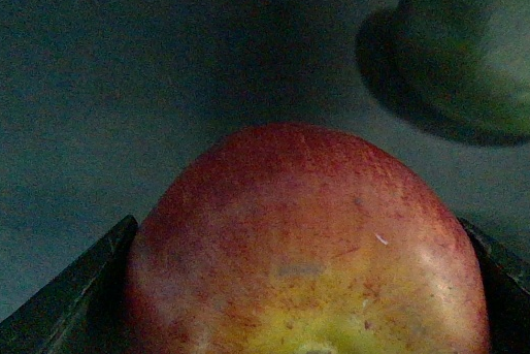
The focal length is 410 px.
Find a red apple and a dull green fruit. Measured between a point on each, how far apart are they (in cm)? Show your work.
Red apple: at (307, 250), depth ≈ 6.4 cm
Dull green fruit: at (493, 55), depth ≈ 16.4 cm
Gap across the image ≈ 10.0 cm
Depth gap = 16.4 - 6.4 = 10.0 cm
Straight-line distance = √(gap across the image² + depth gap²) = √(10.0² + 10.0²) = 14.1 cm
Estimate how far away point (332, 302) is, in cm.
6.5
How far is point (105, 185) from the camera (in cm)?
20.4
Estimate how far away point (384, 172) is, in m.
0.07
